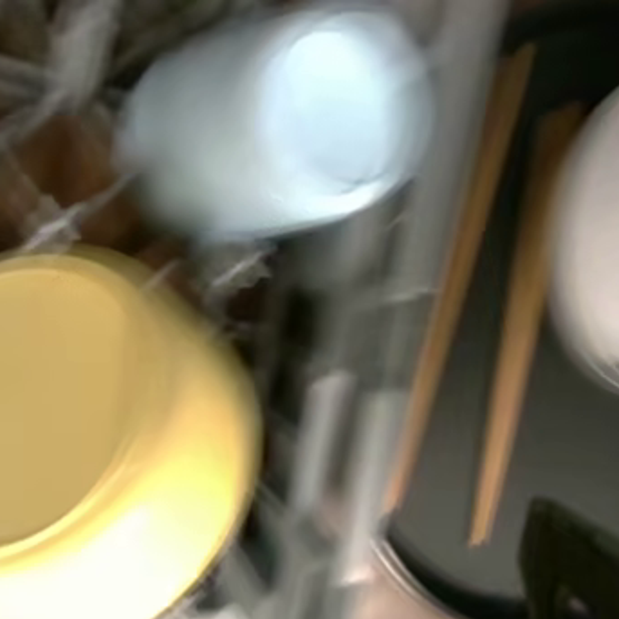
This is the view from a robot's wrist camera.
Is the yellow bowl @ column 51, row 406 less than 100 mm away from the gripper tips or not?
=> Yes.
